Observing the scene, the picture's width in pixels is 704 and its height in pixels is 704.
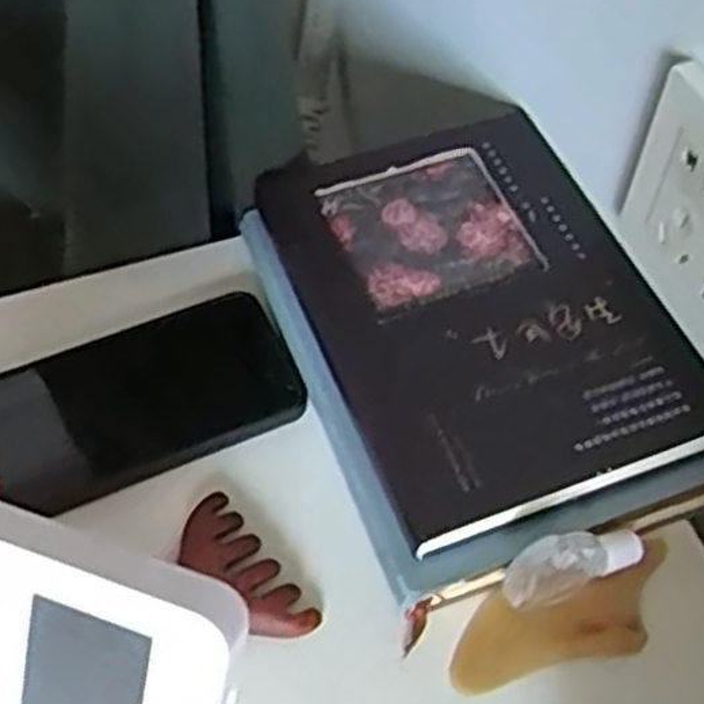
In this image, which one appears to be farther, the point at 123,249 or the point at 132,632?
the point at 123,249

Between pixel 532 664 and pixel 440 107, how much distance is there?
0.376 meters

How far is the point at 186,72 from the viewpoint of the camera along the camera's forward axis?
0.407 metres

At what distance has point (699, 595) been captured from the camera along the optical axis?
0.386 m

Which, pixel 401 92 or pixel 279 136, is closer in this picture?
pixel 279 136

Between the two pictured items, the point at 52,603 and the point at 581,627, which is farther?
the point at 581,627

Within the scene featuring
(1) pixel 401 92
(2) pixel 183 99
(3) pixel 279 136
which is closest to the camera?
(2) pixel 183 99

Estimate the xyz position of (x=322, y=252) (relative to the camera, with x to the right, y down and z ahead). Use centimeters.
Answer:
(-1.3, -4.4, 44.0)

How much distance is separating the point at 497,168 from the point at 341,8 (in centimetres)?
29.0

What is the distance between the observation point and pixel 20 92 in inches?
16.53

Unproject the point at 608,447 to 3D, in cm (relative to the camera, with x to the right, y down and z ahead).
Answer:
(9.9, 3.7, 38.1)

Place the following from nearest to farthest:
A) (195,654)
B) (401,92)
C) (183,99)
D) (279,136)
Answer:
(195,654), (183,99), (279,136), (401,92)

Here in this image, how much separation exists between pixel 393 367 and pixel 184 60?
0.492 ft

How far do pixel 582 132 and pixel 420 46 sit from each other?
173 millimetres

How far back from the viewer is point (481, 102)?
1.927 feet

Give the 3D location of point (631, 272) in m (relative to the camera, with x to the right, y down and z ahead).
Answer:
(0.122, -0.035, 0.431)

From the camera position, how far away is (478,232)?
44.9 centimetres

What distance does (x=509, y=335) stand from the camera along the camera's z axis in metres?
0.409

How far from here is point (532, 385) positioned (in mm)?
400

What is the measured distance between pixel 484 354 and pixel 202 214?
0.158m

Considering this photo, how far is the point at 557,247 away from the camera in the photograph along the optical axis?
443 mm

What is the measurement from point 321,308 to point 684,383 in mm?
152

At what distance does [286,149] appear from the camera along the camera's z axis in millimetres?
469
